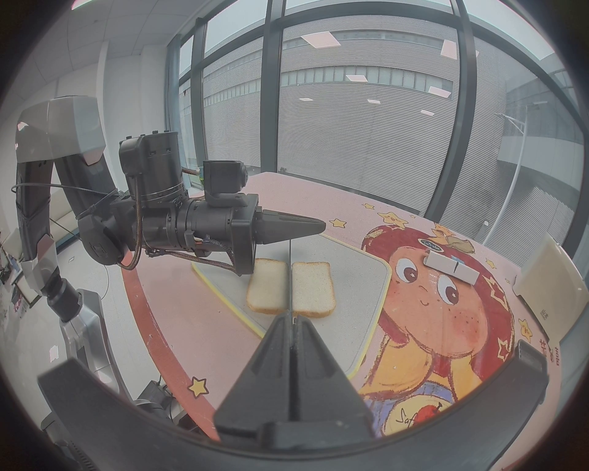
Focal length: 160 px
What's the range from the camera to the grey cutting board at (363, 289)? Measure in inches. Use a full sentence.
The distance between the lens and the grey cutting board at (363, 289) is 7.6 inches.
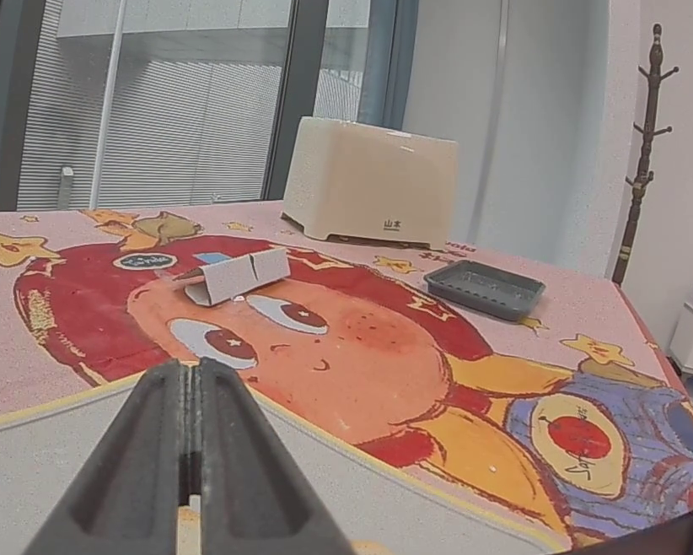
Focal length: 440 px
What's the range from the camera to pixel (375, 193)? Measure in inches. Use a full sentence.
The distance between the lens and pixel (375, 193) is 23.6 inches.
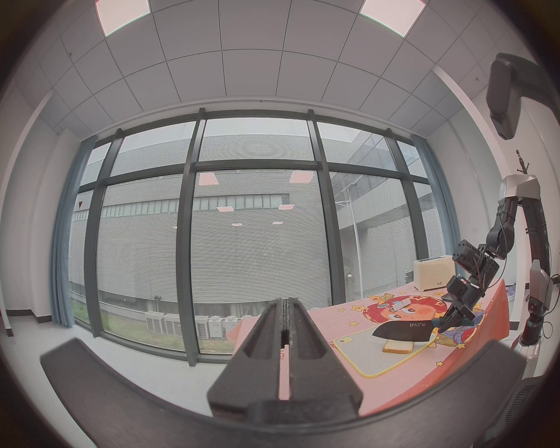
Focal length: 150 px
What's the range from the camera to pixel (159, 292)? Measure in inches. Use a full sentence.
The distance between the lens and pixel (159, 292) is 46.2 inches.
